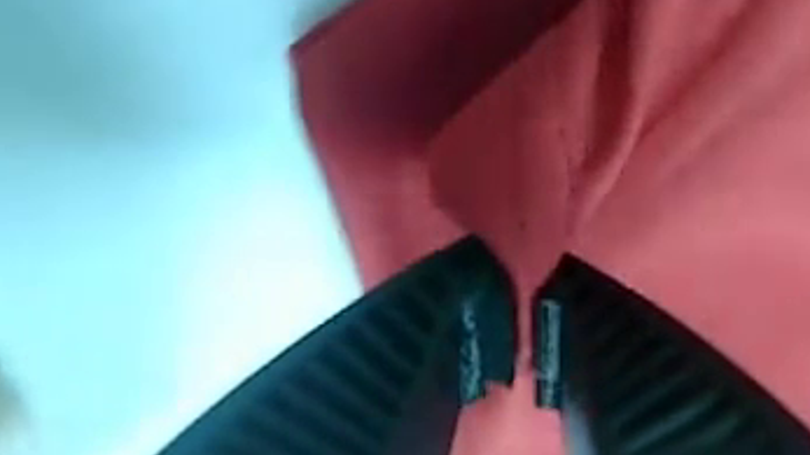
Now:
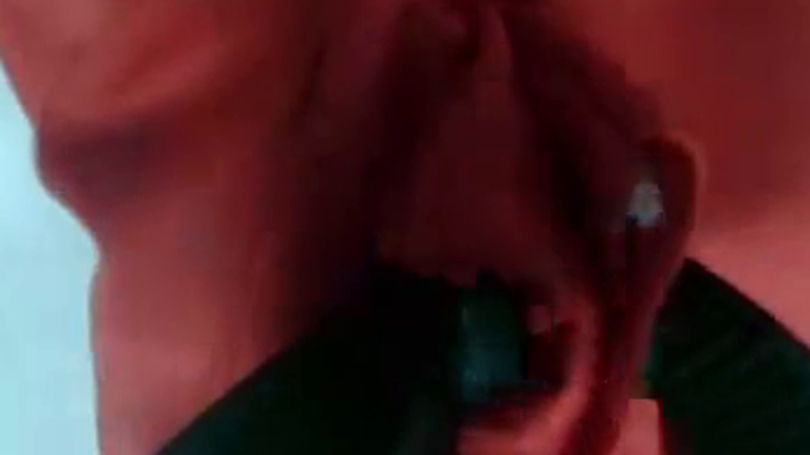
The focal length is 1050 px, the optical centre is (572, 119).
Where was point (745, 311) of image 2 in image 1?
on the gripper
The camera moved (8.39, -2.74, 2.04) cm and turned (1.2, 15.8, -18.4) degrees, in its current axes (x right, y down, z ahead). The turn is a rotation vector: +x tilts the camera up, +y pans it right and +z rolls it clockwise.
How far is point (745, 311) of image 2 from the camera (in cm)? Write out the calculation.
In image 1: it moves with the camera, so can't triangulate
Estimated depth: about 11.6 cm
